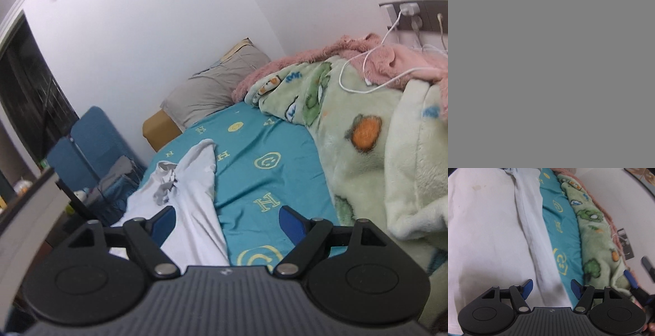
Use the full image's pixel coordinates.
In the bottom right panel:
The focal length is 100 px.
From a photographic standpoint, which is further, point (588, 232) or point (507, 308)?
point (588, 232)

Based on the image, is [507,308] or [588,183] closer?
[507,308]

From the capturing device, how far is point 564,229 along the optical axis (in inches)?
15.12

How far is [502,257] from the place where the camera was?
5.43 inches

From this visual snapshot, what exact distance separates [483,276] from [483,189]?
0.613ft

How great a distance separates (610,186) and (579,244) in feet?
2.95

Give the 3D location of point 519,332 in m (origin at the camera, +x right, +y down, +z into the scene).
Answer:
(-0.018, 0.039, 0.038)

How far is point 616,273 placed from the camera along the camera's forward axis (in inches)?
12.10

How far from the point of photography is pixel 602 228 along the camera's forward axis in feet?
1.36

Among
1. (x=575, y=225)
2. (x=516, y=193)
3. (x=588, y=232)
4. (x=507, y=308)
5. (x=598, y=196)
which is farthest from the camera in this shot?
(x=598, y=196)

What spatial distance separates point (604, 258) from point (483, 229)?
386mm

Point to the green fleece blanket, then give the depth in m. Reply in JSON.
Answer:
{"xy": [596, 240], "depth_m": 0.378}

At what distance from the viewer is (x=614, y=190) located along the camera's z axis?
644 millimetres

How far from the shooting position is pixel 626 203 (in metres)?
0.58

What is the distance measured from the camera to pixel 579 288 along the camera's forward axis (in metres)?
0.11

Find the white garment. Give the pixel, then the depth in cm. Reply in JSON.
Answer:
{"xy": [486, 232], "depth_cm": 12.8}

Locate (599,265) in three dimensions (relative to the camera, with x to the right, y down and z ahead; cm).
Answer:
(17.4, 2.7, 33.2)

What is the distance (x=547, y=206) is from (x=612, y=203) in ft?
2.57

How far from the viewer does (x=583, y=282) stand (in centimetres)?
35.0
